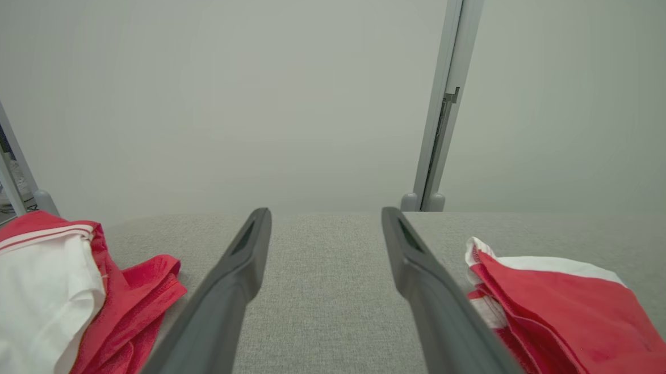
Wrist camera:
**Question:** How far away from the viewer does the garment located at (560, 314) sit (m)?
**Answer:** 0.172m.

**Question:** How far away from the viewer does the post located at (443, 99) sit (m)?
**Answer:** 0.642m.

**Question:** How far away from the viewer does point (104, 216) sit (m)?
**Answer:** 0.726m.

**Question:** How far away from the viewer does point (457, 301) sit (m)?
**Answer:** 0.066m.

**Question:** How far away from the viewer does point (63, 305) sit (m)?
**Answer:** 0.159m.

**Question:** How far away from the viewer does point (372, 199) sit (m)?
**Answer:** 0.738m.

